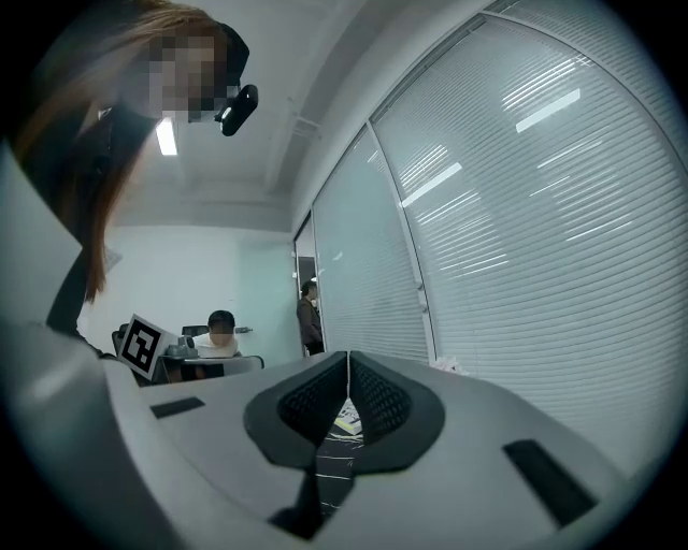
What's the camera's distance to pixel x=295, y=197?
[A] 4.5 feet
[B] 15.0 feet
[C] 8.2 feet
[C] 8.2 feet
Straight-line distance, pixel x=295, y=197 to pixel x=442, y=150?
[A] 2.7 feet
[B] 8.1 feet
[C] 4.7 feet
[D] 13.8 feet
[B] 8.1 feet
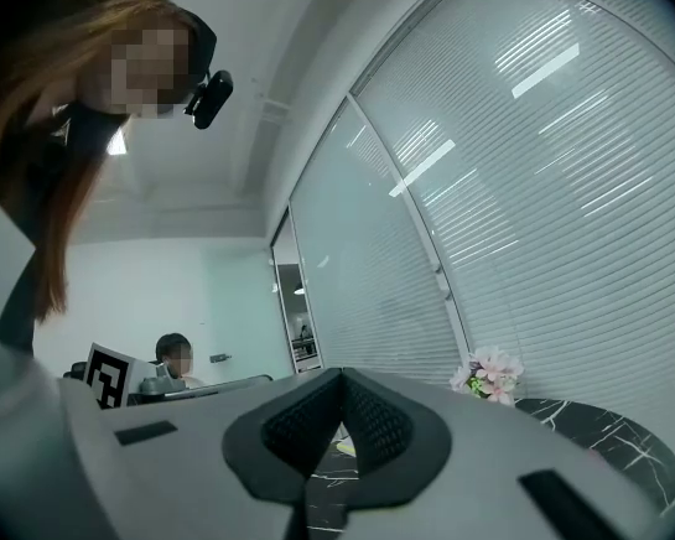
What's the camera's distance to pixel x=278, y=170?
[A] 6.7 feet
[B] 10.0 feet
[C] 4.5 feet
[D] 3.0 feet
[A] 6.7 feet
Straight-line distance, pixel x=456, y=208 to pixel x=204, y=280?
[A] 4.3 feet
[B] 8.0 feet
[B] 8.0 feet
